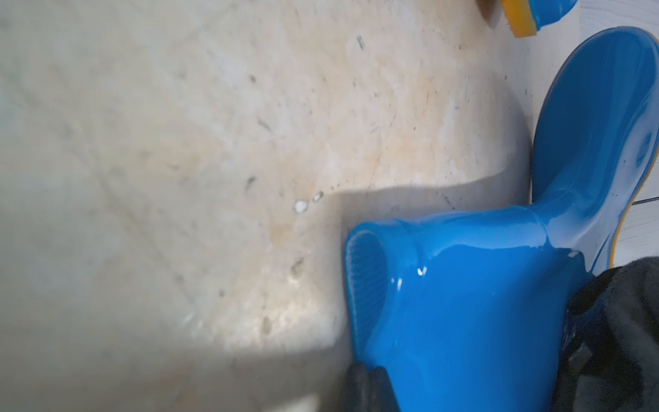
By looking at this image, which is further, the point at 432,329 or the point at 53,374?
the point at 432,329

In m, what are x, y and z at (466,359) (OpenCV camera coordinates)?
(0.053, 0.055, 0.114)

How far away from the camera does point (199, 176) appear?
59 millimetres

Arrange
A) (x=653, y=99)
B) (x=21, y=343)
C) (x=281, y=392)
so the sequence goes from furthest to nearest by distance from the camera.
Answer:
1. (x=653, y=99)
2. (x=281, y=392)
3. (x=21, y=343)

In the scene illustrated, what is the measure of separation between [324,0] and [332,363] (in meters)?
0.093

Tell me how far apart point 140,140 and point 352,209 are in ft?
0.181

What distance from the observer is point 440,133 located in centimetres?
12.9

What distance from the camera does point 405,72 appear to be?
107mm

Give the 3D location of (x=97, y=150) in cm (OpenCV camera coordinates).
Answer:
(-3.5, -0.8, 4.9)

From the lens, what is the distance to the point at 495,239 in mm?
109

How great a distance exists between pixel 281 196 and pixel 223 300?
0.024m

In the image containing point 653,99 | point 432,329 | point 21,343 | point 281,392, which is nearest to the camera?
point 21,343

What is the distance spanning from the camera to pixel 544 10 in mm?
134

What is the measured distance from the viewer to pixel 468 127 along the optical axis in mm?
152

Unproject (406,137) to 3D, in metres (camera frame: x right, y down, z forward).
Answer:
(0.029, -0.024, 0.110)

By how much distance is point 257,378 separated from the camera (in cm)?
7.1

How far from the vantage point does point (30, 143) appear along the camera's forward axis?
0.145ft

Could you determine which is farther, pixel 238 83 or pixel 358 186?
pixel 358 186

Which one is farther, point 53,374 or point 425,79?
point 425,79

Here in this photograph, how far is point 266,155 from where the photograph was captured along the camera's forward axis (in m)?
0.069

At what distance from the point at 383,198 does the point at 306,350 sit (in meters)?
0.049

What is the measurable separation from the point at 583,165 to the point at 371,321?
0.566 ft

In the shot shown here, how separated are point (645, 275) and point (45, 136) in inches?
8.70
